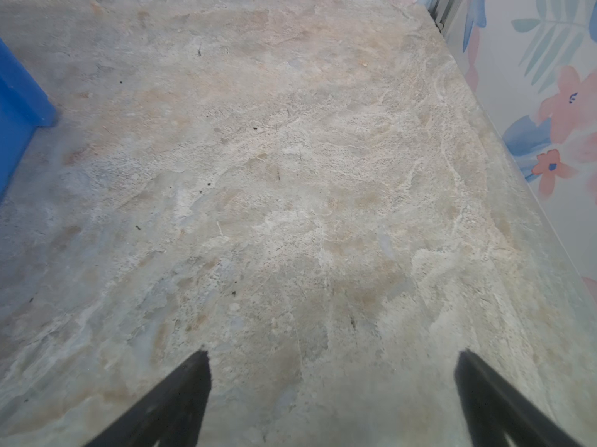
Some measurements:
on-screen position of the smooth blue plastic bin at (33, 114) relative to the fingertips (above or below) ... above
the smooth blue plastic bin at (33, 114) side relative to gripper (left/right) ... left
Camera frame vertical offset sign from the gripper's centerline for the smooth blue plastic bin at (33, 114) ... up
